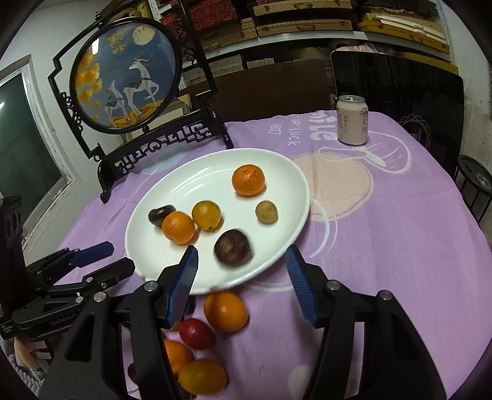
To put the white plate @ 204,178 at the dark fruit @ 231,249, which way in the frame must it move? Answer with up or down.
Down
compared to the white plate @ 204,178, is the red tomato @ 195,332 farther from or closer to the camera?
Closer
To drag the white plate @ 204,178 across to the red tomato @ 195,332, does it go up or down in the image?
Down
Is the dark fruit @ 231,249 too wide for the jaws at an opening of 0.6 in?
Yep
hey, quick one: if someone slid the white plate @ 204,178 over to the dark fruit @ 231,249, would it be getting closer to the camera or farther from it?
Closer
